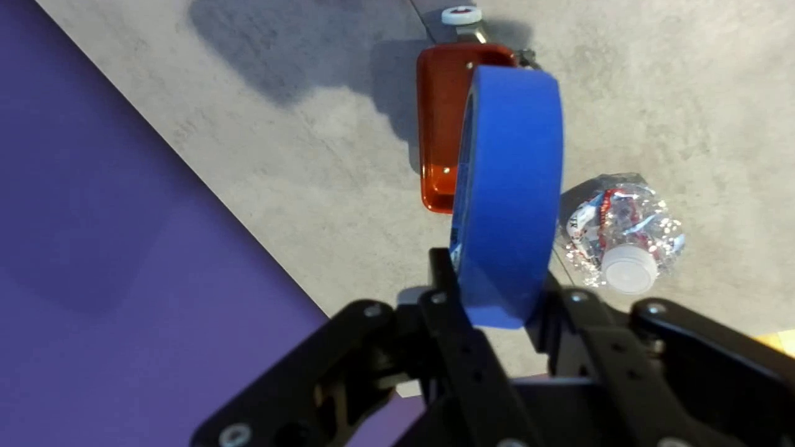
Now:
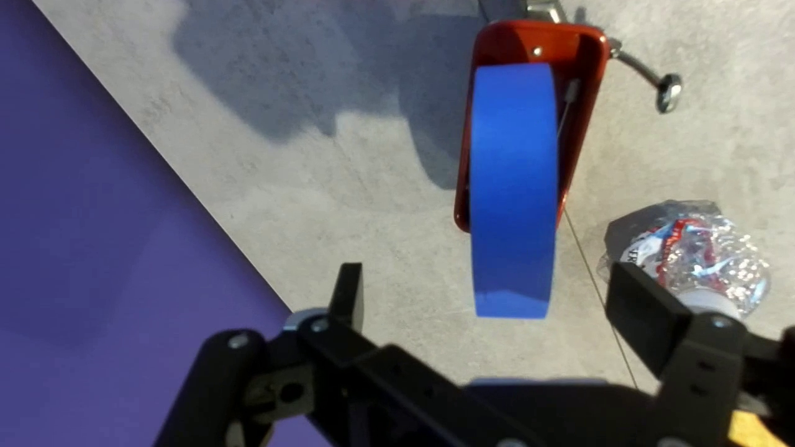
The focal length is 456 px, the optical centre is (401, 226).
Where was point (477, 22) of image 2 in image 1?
[426, 43]
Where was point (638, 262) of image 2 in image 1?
[579, 227]
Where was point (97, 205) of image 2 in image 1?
[142, 212]
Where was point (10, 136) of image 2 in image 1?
[73, 161]
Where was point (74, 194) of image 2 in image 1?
[124, 204]
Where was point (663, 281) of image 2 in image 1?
[603, 243]
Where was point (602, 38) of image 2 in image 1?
[512, 54]
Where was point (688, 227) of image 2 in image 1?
[615, 195]
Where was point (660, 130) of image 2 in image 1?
[583, 117]
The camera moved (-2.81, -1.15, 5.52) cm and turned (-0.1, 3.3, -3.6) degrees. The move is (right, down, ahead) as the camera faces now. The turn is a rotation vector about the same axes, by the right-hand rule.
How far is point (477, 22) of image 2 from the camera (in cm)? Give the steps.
In image 1: (426, 43)
Lens distortion: small
Corrected for the turn = (426, 43) rotated by (0.1, -3.3, 3.6) degrees = (411, 44)
Disparity in x = 411 - 477 = -66 px
Pixels from centre = 411 - 401 = 10 px
Depth = (focal length * move right - pixels from centre * move ahead) / disparity = (456 * (-2.81) - 10 * 5.52) / (-66) = (-1281.36 - 55.2) / (-66) = -1336.56 / (-66) = 20.3 cm
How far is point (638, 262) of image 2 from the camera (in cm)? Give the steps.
In image 1: (579, 227)
Lens distortion: small
Corrected for the turn = (579, 227) rotated by (0.1, -3.3, 3.6) degrees = (549, 236)
Disparity in x = 549 - 638 = -89 px
Pixels from centre = 549 - 401 = 148 px
Depth = (focal length * move right - pixels from centre * move ahead) / disparity = (456 * (-2.81) - 148 * 5.52) / (-89) = (-1281.36 - 816.96) / (-89) = -2098.32 / (-89) = 23.6 cm
